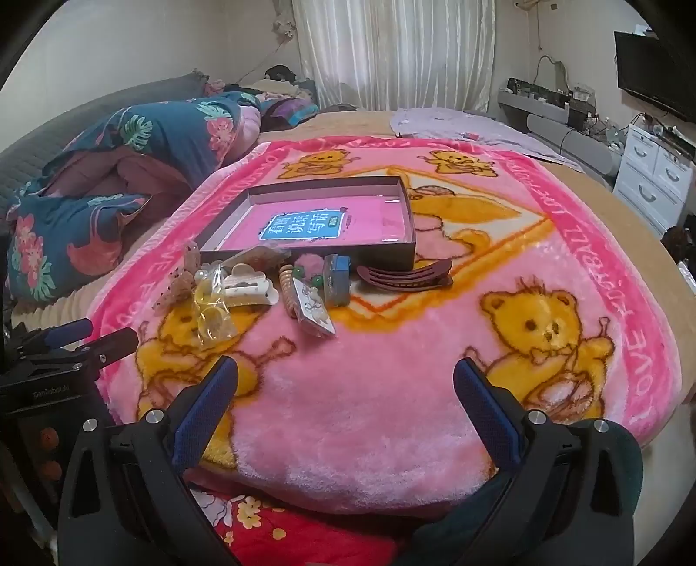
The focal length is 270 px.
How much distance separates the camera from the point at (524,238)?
0.345 m.

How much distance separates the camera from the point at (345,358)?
0.227 m.

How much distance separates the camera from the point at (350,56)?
1.949 m.

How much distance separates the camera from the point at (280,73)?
2.046 m.

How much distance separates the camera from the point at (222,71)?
1.801 m.

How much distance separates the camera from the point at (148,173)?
0.519 m.

